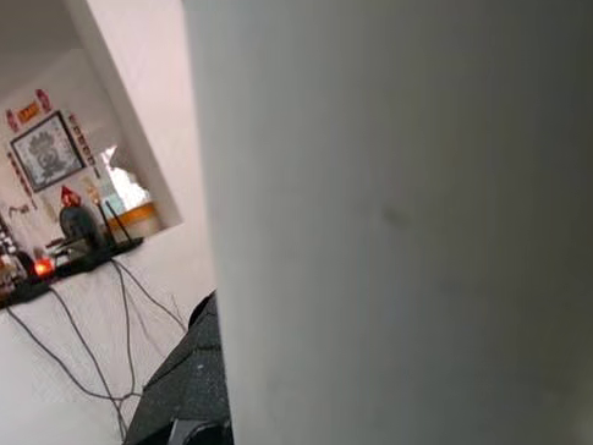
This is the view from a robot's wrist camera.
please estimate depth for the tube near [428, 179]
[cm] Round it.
Its depth is about 5 cm.
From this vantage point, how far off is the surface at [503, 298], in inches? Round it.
I'd say 2 in.
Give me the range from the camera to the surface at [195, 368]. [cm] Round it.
Roughly 8 cm.
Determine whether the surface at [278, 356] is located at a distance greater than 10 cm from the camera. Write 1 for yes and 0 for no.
0
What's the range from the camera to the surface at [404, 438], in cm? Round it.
The camera is 6 cm from the surface at [404, 438].
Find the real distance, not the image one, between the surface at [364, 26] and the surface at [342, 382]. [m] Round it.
I'd say 0.04 m.
